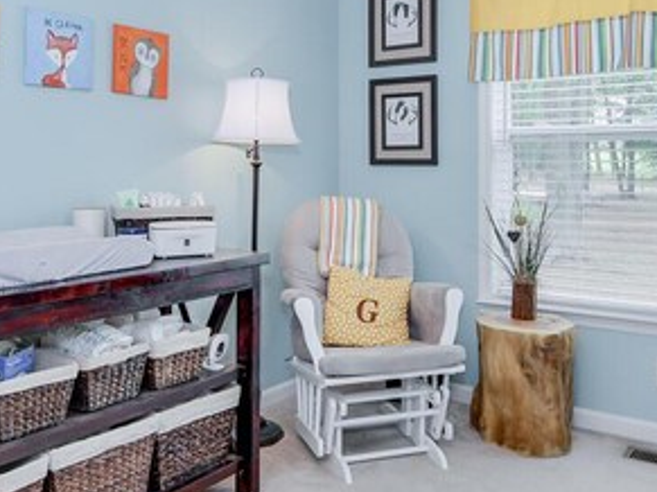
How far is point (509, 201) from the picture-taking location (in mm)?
3655

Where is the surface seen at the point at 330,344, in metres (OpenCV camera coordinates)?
(0.01, 0.41, 3.26)

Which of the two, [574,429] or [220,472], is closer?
[220,472]

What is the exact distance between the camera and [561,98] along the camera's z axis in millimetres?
3460

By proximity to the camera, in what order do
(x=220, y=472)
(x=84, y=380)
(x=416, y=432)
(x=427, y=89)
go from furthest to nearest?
(x=427, y=89)
(x=416, y=432)
(x=220, y=472)
(x=84, y=380)

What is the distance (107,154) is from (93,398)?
101cm

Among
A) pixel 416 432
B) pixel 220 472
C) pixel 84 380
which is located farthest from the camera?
pixel 416 432

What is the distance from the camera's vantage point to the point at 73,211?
275 centimetres

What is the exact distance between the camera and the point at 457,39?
369cm

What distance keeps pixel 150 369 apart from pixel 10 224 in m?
0.70

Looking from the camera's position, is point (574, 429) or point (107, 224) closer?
point (107, 224)

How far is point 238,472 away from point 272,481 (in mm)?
179

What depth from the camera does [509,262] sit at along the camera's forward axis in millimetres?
3608

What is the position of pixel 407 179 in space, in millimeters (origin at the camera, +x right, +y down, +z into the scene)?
(415, -356, 3926)

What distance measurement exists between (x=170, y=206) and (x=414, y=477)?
1.38 metres

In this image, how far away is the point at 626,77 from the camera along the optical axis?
3.26 metres

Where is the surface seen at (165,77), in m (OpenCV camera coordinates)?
(-0.68, -0.71, 3.11)

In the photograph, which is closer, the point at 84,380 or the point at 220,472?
the point at 84,380

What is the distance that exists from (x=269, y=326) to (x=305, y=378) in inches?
25.2

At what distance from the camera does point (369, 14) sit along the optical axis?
155 inches

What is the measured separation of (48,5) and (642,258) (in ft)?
8.67

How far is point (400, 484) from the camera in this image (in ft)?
9.50

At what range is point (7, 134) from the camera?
2.57 m
